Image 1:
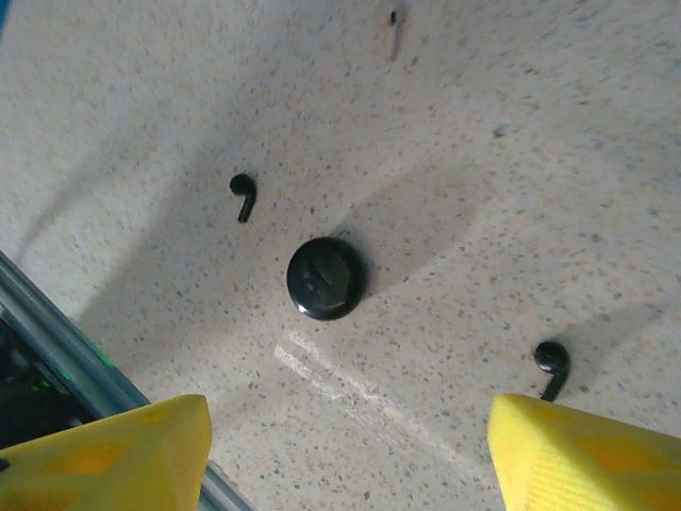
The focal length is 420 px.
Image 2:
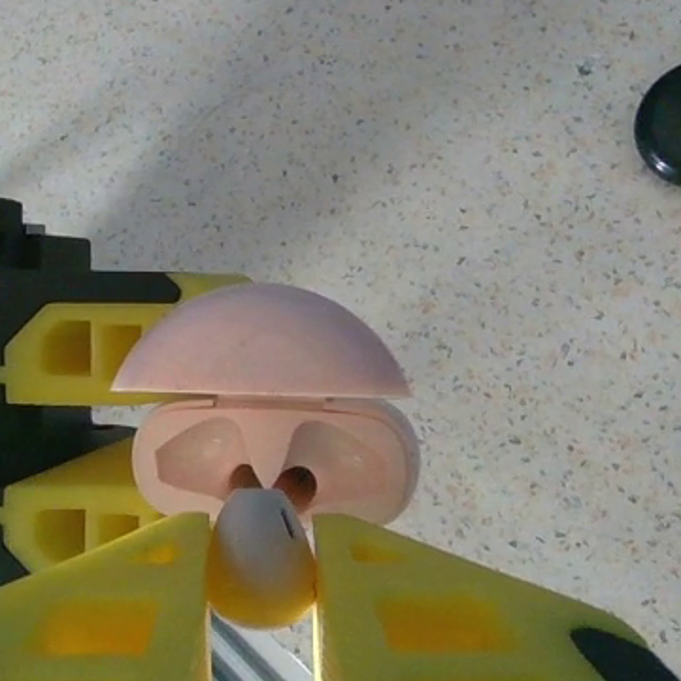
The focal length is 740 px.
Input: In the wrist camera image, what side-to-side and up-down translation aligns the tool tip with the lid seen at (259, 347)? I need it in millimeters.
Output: Left by 0 mm, up by 16 mm
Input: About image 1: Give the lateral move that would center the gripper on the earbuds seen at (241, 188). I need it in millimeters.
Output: Left by 69 mm
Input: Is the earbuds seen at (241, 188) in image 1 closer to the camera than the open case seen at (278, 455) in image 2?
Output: No
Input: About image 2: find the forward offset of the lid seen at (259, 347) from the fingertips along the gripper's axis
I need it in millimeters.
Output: Around 23 mm
